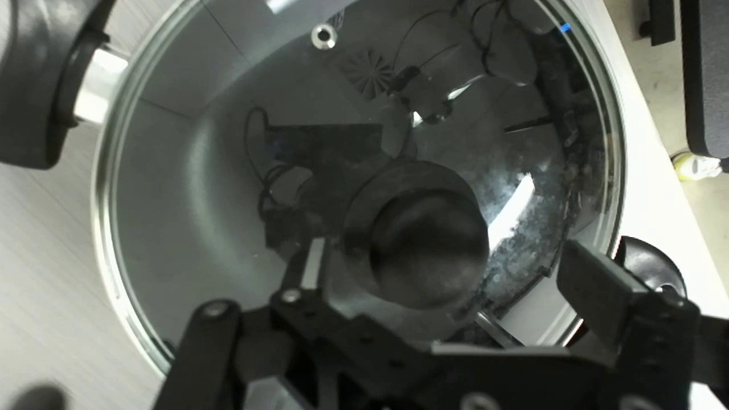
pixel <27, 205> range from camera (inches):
10.1
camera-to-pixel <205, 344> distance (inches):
3.8
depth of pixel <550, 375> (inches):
3.6
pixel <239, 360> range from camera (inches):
4.0
